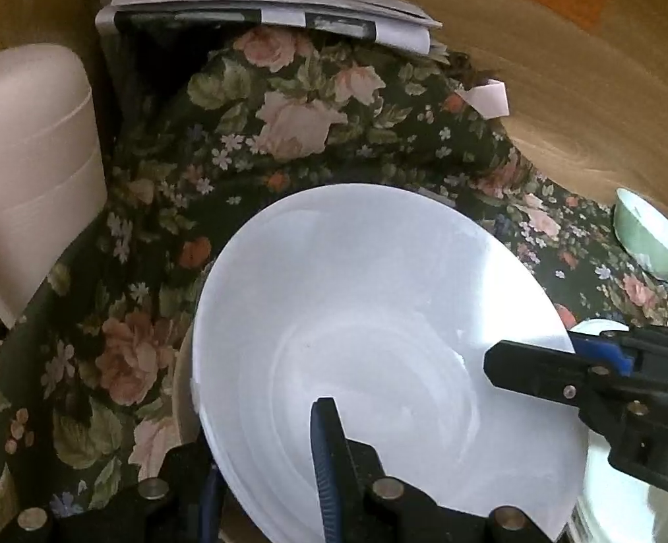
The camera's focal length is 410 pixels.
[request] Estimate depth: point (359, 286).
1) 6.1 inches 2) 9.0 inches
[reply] 1
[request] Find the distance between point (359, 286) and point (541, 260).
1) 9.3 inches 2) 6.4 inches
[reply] 1
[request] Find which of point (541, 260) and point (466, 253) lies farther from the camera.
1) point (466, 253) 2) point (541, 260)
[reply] 2
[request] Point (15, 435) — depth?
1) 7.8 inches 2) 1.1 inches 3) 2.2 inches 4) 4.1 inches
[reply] 4
